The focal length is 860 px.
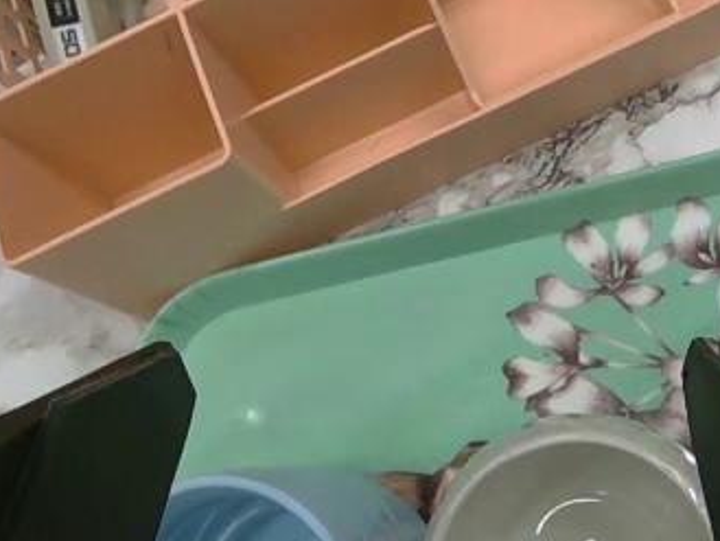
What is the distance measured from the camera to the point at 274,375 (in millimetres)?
343

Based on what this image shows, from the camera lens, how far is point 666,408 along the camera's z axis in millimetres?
293

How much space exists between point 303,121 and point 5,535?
24.3 cm

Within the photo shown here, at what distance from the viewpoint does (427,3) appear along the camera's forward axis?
30.0 centimetres

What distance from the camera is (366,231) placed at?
0.351 m

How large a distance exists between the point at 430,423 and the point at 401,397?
1.5cm

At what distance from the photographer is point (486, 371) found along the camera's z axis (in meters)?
0.317

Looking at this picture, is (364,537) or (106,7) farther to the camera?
(106,7)

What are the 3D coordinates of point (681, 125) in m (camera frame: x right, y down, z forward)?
(0.127, -0.057, 0.325)

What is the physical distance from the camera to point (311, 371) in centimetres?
33.8

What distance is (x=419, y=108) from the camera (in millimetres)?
343

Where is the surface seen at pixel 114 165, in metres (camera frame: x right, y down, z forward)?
(-0.099, -0.043, 0.364)

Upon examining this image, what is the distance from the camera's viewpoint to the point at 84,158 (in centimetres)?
35.4

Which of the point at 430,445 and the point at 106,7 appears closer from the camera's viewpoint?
the point at 430,445

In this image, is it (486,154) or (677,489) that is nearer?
(677,489)

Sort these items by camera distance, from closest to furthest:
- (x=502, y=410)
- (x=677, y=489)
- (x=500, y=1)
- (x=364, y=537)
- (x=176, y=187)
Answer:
(x=677, y=489) → (x=364, y=537) → (x=176, y=187) → (x=502, y=410) → (x=500, y=1)

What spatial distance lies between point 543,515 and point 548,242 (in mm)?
102

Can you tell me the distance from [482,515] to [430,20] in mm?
192

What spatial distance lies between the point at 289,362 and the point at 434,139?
10.4 cm

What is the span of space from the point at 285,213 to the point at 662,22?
0.504 ft

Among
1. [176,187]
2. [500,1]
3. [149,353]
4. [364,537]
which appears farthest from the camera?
[500,1]

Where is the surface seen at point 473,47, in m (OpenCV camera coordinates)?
(0.045, -0.088, 0.333)

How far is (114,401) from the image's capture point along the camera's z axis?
0.412ft
